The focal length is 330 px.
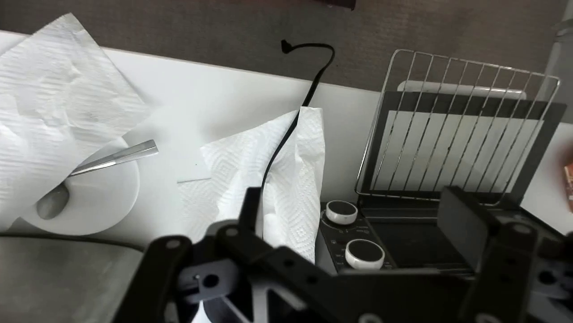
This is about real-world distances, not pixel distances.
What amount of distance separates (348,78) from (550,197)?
797mm

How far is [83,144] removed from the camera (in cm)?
42.3

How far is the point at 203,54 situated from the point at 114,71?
31.50 inches

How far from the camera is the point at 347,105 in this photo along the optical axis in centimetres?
47.5

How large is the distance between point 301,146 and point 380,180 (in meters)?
0.14

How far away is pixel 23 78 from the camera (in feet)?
1.33

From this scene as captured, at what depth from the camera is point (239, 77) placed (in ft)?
1.44

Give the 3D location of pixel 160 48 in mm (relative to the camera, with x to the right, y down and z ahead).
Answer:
(-449, -402, 1143)

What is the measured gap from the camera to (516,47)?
4.146ft

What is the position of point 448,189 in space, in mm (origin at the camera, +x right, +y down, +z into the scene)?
(75, 12, 154)

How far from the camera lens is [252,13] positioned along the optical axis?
45.10 inches

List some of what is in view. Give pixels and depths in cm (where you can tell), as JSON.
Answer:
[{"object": "towel", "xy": [308, 188], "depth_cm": 42.2}, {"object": "cord", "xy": [287, 135]}, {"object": "plate", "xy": [112, 198], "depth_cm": 45.8}, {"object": "spoon", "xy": [117, 158], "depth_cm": 43.9}, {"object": "sheet", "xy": [67, 98], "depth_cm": 41.4}, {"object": "lowered door", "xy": [535, 157], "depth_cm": 50.3}]

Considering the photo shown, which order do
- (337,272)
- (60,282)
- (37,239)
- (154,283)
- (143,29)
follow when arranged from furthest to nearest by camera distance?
1. (143,29)
2. (37,239)
3. (60,282)
4. (337,272)
5. (154,283)

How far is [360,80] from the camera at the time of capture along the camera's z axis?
4.055ft

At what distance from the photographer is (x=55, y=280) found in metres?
0.40

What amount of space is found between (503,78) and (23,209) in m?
1.52

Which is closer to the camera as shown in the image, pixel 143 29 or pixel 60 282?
pixel 60 282

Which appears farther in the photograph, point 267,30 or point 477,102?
point 267,30
